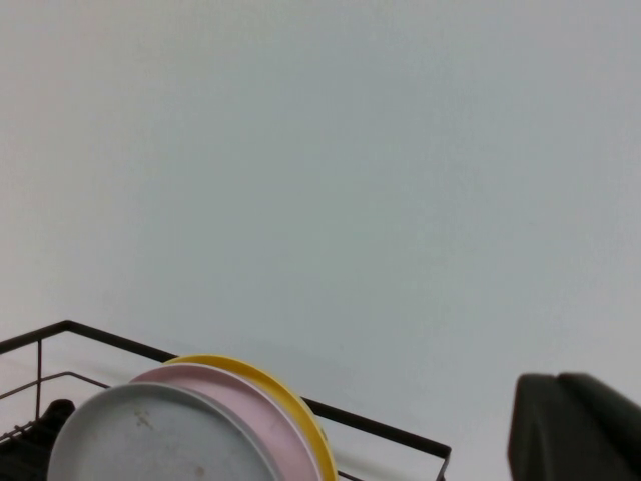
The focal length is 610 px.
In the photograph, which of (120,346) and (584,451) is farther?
(120,346)

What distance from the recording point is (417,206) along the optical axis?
1.756ft

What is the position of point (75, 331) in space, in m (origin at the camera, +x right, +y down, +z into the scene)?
(-0.245, 0.078, 0.617)

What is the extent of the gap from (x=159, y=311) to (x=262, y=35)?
31.0 centimetres

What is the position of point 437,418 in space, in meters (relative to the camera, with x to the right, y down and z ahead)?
(0.112, 0.155, 0.574)

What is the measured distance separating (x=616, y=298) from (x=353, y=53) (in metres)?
0.298

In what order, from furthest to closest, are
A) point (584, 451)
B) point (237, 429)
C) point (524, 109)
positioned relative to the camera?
point (524, 109) → point (237, 429) → point (584, 451)

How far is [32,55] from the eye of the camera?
63.5 cm

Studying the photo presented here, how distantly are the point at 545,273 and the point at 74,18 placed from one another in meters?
0.507

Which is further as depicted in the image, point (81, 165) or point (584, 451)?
point (81, 165)

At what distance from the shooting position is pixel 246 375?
0.417m

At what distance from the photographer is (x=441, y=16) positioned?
0.494 m

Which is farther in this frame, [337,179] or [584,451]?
[337,179]

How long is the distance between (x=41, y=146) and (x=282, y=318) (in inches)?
12.81

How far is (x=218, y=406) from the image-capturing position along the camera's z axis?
0.360 metres

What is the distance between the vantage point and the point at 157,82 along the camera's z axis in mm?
595

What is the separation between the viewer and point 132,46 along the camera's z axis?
23.37 inches

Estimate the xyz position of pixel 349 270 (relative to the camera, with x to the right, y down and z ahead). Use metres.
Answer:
(0.029, 0.015, 0.571)

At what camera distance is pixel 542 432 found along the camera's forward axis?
0.319 ft

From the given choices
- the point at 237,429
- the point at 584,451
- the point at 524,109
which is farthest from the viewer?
the point at 524,109

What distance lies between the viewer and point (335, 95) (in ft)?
1.764

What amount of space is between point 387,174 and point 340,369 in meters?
0.198

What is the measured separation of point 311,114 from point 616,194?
261 millimetres
